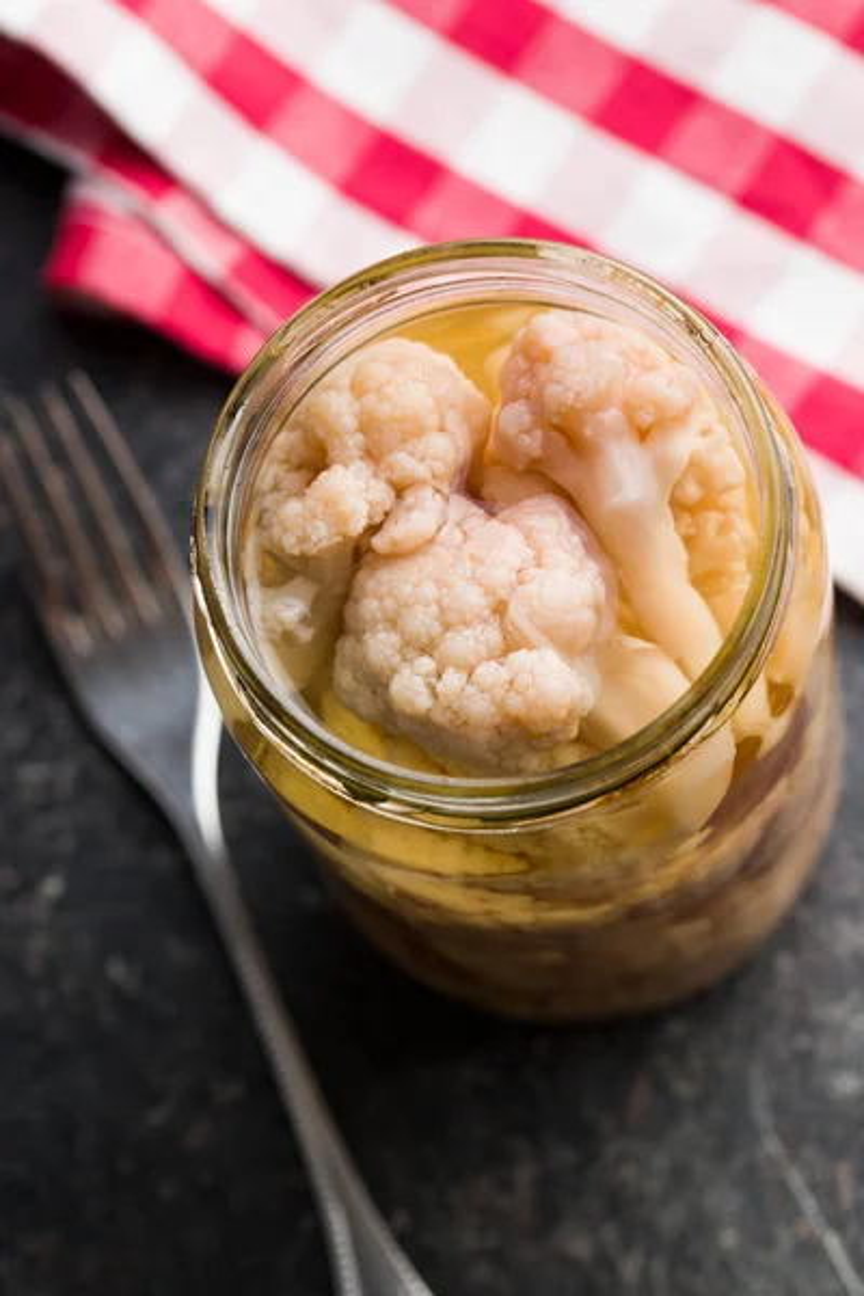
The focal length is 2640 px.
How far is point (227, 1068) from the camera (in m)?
0.44
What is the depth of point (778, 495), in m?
0.32
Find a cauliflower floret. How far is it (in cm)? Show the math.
Position in the image: (612, 459)
Edges: (551, 312), (703, 666)
Size in the image = √((703 - 551)² + (666 - 312)²) = 385 px
True size ≈ 4.8 cm
Distance from the camera = focal length × true size / size in the image = 2640 × 4.8 / 385 = 32.9 cm
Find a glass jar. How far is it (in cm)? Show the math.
Position in the image: (595, 824)
Edges: (400, 260), (653, 1005)
Size in the image = √((653 - 400)² + (1005 - 260)²) = 787 px
True size ≈ 10.1 cm
Distance from the camera = focal length × true size / size in the image = 2640 × 10.1 / 787 = 33.9 cm
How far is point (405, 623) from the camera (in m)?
0.32
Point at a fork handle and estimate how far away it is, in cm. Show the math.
Position in the image: (284, 1048)
Edges: (201, 681), (379, 1294)
Size in the image = √((379 - 201)² + (1294 - 681)²) = 638 px
True size ≈ 10.2 cm
Distance from the camera = focal length × true size / size in the image = 2640 × 10.2 / 638 = 42.2 cm
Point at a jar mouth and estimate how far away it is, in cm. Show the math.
Position in the image: (422, 297)
Edges: (439, 245), (538, 815)
Size in the image = √((538 - 439)² + (815 - 245)²) = 579 px
True size ≈ 7.1 cm
Distance from the camera = focal length × true size / size in the image = 2640 × 7.1 / 579 = 32.4 cm
